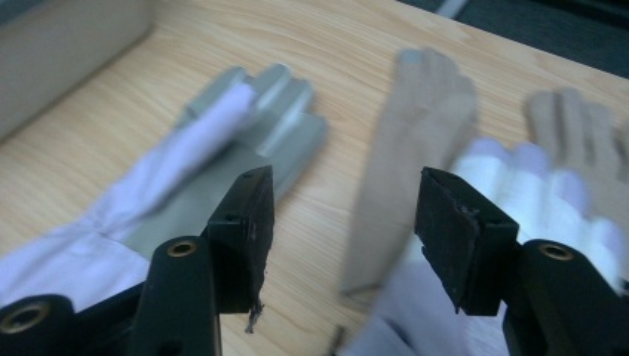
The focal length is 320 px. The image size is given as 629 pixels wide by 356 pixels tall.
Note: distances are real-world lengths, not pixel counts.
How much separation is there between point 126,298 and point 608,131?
0.34 metres

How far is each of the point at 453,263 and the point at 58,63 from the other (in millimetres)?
336

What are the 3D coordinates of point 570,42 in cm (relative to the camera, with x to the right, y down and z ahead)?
(98.0, -51.7, 122.3)

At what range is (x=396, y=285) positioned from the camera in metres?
0.18

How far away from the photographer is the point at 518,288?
0.07 metres

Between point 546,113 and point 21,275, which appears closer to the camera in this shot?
point 21,275

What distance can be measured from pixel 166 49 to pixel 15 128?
0.479 ft

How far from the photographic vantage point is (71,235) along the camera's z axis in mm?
194

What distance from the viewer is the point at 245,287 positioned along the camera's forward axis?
75mm

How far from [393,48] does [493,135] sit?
0.13 m

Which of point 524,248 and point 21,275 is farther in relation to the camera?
point 21,275

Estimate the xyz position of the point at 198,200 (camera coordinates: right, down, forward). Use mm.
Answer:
(-76, 15, 210)

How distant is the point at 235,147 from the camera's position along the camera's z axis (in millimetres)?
232

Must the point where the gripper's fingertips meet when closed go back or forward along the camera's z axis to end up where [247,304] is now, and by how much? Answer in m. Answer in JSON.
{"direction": "back", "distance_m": 0.036}

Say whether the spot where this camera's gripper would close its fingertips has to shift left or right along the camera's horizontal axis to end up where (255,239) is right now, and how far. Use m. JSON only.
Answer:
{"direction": "left", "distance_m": 0.023}

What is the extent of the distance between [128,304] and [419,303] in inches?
5.64

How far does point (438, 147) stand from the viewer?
24.6 cm

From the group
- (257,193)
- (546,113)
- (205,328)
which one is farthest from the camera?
(546,113)

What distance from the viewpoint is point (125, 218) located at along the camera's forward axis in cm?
20.0

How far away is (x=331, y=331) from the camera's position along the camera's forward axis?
0.20 metres

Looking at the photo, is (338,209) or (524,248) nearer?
(524,248)

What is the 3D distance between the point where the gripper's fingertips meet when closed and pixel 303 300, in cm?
11.9

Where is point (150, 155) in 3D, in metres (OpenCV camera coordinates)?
(-0.114, -0.016, 0.225)

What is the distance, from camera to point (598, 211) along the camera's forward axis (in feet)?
0.73

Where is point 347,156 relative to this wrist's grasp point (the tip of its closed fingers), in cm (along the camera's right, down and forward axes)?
(1.9, -2.4, 14.9)

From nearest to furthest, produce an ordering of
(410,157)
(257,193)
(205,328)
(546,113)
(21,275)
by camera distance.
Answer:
(205,328), (257,193), (21,275), (410,157), (546,113)

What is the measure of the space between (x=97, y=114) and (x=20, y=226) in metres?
0.11
